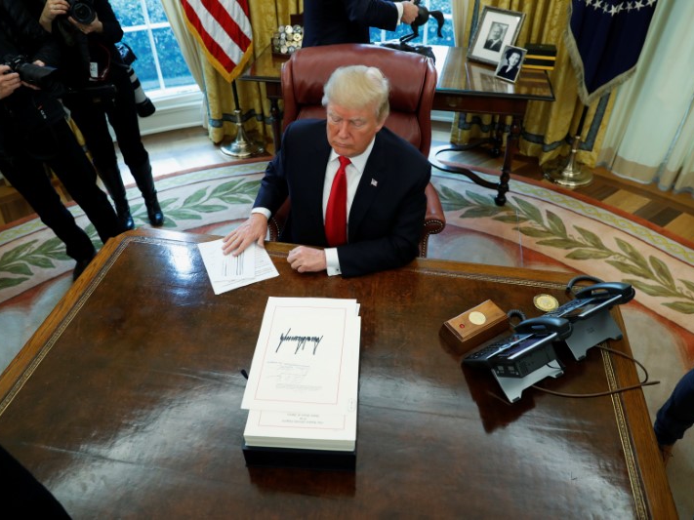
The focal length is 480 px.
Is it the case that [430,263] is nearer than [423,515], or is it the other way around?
[423,515]

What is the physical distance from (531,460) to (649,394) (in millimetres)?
1325

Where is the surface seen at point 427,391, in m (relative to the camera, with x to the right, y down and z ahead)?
(0.19, 0.31, 1.15)

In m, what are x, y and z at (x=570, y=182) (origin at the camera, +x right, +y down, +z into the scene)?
(1.53, -0.53, 3.30)

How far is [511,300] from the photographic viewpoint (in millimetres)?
1390

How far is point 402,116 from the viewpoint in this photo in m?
2.10

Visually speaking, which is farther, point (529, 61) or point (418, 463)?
point (529, 61)

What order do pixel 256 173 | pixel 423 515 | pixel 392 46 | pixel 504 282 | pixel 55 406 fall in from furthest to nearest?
pixel 256 173 → pixel 392 46 → pixel 504 282 → pixel 55 406 → pixel 423 515

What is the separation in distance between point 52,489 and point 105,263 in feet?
2.39

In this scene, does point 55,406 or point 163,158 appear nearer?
point 55,406

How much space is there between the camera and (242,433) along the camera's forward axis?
1070 millimetres

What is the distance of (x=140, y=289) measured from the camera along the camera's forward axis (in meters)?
1.43

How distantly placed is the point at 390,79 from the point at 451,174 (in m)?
1.52

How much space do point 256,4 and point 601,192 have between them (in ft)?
8.77

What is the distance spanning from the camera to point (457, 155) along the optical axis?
3.65m

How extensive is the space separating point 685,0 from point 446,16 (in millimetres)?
1511

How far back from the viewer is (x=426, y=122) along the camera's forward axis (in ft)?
6.80

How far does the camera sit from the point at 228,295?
4.62 feet

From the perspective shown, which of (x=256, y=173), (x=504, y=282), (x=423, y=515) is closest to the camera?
(x=423, y=515)

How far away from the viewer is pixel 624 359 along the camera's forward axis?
1.24 meters

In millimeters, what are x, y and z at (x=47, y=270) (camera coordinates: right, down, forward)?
(-1630, 58, 2625)

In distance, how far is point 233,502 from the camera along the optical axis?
0.96 metres

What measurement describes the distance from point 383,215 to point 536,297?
1.81 feet
